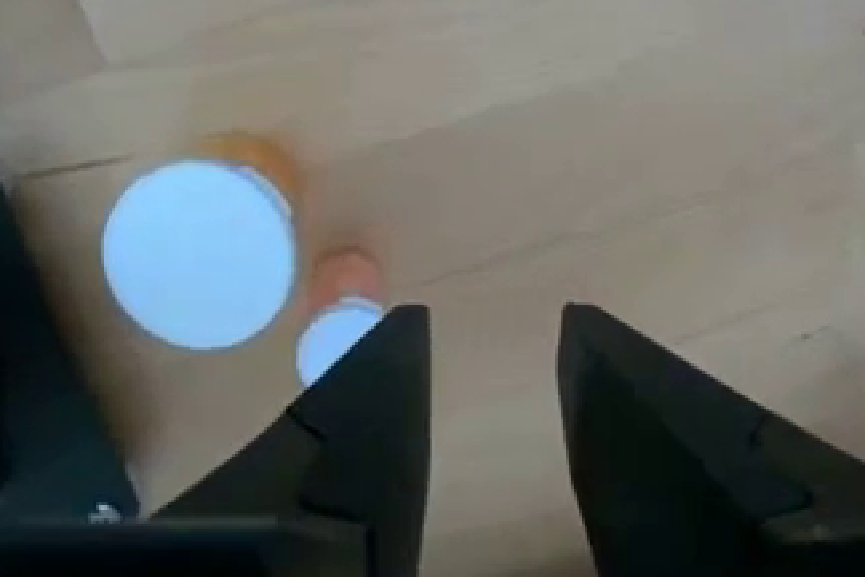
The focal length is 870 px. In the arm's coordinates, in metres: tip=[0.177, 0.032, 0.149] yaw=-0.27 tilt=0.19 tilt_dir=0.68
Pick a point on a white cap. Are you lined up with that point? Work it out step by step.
White cap: at (198, 244)
Going straight down, the gripper lands at: (387, 158)
Gap right in the picture ~ -0.049 m
Gap up in the picture ~ -0.009 m
Picture right, in the arm's axes = (cos(yaw), sin(yaw)) = (cos(-0.27), sin(-0.27)) = (0.964, -0.267)
Picture up, in the arm's axes = (-sin(yaw), cos(yaw)) = (0.267, 0.964)
Move = gap right * picture right + gap up * picture up = -0.049 * (0.964, -0.267) + (-0.009) * (0.267, 0.964) = (-0.050, 0.004) m
New position = tip + move = (0.177, 0.032) + (-0.050, 0.004) = (0.127, 0.036) m
Distance to move = sqrt((-0.050)**2 + 0.004**2) = 0.050 m
Lined up (within 0.02 m)? 0.050 >= 0.02, so no
